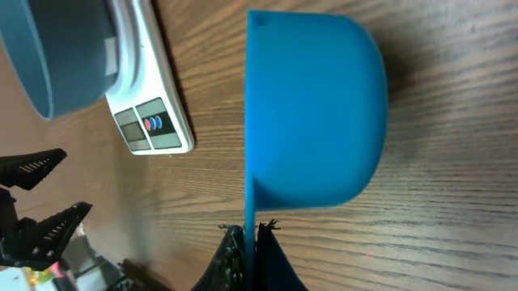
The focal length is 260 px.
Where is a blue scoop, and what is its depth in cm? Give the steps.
Location: (312, 113)
Edges: (245, 141), (384, 141)
Apparent span = 384 - 245 = 139 px
True span ≈ 4.7 cm
Depth = focal length · true span / apparent span = 260 · 4.7 / 139 = 8.8 cm
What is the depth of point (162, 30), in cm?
26.1
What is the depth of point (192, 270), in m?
0.387
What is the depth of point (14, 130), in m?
0.836
